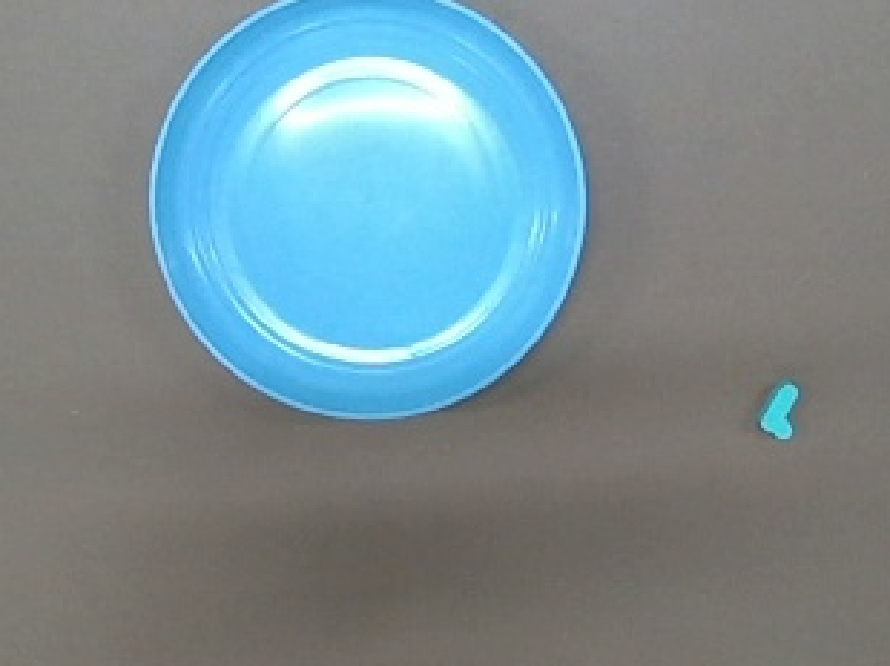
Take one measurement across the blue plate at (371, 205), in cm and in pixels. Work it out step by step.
Actual size ≈ 19.9 cm
Edges: (150, 202), (587, 202)
Size in the image = 587 − 150 = 437 px
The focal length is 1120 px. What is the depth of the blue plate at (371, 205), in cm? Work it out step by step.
Depth = focal length × actual size ÷ size in the image = 1120 × 19.9 ÷ 437 = 51.0 cm
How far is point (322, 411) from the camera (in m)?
0.520
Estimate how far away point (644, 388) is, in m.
0.537
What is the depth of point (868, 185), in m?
0.522
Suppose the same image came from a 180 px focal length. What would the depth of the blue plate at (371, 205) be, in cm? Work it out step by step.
Depth = focal length × actual size ÷ size in the image = 180 × 19.9 ÷ 437 = 8.2 cm
